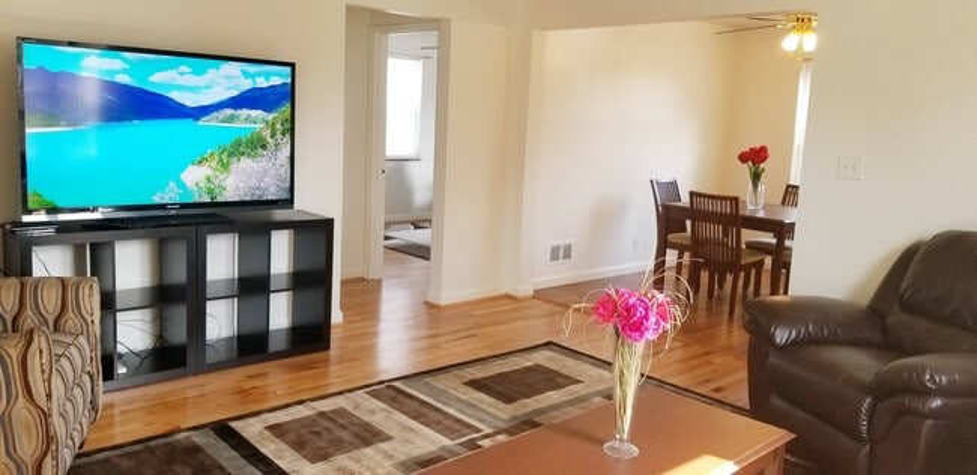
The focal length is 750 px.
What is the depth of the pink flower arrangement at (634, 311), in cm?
198.4
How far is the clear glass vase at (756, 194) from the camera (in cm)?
555.9
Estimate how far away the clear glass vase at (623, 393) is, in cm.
206.6
